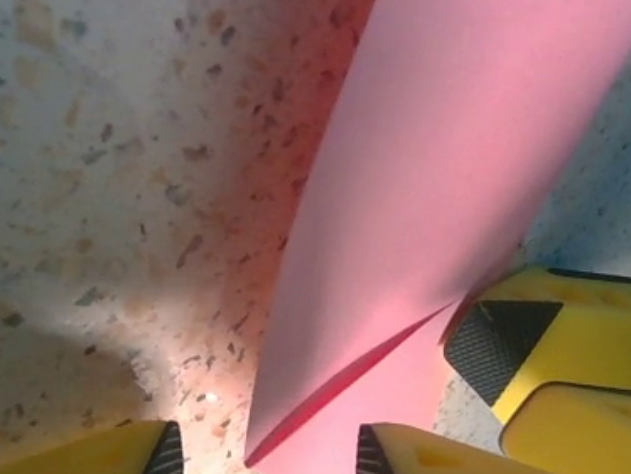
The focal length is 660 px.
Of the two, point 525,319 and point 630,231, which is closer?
point 525,319

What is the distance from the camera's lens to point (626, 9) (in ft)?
0.419

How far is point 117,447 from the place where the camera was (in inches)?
3.12

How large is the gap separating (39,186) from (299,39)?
33 millimetres

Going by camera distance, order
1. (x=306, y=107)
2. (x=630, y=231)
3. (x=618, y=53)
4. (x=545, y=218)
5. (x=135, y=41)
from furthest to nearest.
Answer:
(x=630, y=231)
(x=545, y=218)
(x=618, y=53)
(x=306, y=107)
(x=135, y=41)

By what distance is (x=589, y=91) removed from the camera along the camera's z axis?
5.40 inches

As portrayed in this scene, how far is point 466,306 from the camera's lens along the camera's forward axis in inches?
6.10

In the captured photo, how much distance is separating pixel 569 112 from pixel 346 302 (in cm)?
6.3

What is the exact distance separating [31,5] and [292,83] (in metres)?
0.034

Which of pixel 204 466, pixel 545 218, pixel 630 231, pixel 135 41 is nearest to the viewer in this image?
pixel 135 41

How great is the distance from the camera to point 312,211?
0.296 ft

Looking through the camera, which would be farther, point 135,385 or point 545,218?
point 545,218

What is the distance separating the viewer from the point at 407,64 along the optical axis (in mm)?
89

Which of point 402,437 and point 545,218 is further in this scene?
point 545,218

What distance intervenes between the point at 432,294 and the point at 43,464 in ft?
0.273

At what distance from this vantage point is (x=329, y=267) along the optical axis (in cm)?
10.0

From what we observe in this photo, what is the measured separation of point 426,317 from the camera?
5.50 inches

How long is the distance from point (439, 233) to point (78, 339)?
0.070m

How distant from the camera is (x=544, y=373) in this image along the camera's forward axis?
156 mm

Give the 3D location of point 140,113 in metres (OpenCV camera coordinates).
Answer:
(-0.018, -0.013, 0.065)

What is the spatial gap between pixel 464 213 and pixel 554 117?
27mm

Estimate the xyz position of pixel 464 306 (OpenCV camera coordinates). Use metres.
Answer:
(0.034, 0.016, 0.154)

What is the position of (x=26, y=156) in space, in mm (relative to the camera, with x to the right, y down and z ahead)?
(-27, -8, 59)
